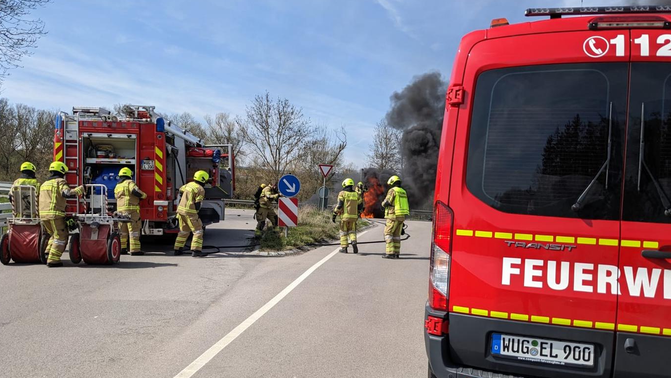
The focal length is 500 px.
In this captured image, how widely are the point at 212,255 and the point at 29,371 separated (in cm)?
675

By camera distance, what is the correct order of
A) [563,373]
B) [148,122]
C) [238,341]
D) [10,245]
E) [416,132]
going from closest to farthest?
1. [563,373]
2. [238,341]
3. [10,245]
4. [148,122]
5. [416,132]

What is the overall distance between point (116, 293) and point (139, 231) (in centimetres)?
415

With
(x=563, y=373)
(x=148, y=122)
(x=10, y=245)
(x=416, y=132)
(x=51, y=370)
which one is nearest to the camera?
(x=563, y=373)

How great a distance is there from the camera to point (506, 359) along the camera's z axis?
9.67 feet

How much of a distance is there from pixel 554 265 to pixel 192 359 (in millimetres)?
3017

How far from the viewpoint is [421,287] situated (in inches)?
306

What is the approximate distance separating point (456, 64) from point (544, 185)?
942 mm

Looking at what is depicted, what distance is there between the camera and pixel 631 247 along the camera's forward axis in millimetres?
2777

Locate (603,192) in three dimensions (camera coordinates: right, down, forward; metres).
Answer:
(1.53, 0.02, 2.85)

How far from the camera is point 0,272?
25.9 feet

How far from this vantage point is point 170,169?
38.9 feet

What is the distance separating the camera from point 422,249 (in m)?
13.0

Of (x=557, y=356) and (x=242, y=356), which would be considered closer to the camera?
(x=557, y=356)

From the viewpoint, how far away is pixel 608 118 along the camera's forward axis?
9.43 feet

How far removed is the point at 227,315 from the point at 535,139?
13.4ft

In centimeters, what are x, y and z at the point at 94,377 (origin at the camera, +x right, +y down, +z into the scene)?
(-185, 145, 383)

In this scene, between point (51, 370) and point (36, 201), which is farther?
point (36, 201)

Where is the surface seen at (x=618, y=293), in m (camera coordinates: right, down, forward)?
(1.58, 0.58, 2.79)

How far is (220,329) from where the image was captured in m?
5.16

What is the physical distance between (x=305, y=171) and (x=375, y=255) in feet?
54.7

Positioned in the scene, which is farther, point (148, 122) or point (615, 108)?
point (148, 122)

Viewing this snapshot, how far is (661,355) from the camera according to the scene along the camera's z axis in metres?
2.71
